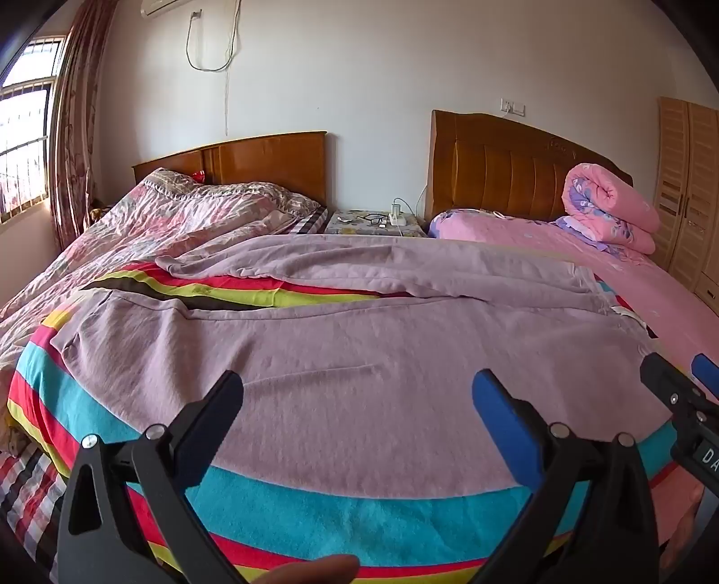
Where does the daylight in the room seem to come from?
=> The window on the left
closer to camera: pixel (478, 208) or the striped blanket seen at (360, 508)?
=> The striped blanket seen at (360, 508).
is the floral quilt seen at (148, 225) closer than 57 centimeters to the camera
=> No.
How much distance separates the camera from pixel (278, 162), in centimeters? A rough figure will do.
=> About 150 centimeters.
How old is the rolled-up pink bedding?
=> Can't tell from the photo
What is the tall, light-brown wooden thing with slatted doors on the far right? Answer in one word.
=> wardrobe
